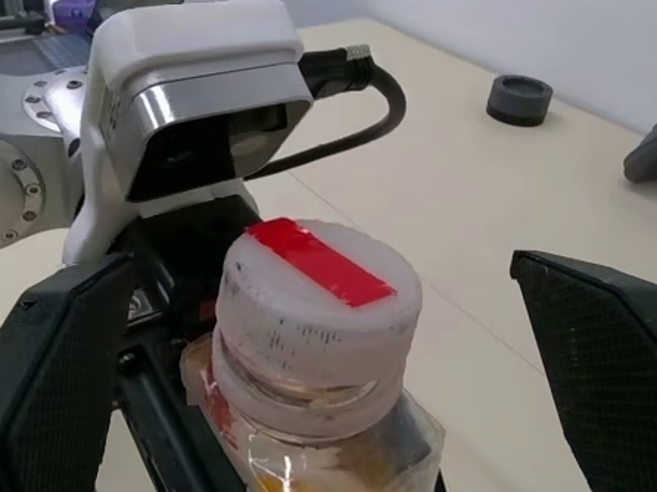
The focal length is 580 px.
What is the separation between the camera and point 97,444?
0.079m

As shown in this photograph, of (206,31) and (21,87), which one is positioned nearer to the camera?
(206,31)

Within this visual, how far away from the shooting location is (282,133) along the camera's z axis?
0.153 metres

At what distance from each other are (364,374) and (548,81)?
702mm

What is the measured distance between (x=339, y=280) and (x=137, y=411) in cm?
6.8

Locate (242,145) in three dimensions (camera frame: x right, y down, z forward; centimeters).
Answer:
(-2.2, -2.6, 14.9)

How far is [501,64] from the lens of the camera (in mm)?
756

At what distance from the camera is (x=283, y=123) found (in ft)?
0.480

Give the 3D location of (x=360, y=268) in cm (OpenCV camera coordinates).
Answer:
(0.6, 0.4, 11.3)

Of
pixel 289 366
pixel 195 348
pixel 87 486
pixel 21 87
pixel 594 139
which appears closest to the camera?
pixel 87 486

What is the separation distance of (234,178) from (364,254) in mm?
73

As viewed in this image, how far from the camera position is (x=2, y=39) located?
1004mm

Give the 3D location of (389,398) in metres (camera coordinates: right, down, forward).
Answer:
(0.012, 0.030, 0.117)

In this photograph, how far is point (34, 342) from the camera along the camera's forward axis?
6.6 cm

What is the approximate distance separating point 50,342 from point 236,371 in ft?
0.166

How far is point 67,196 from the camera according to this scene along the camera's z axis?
0.215m

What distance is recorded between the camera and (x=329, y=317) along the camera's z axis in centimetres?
10.1

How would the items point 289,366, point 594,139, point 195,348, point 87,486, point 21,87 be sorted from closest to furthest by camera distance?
point 87,486
point 289,366
point 195,348
point 21,87
point 594,139

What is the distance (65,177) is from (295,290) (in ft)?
0.472

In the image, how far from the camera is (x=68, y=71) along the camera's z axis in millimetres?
226

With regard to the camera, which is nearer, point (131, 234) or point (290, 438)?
point (290, 438)

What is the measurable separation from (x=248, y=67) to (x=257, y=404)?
74 mm

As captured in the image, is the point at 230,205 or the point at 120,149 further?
the point at 230,205
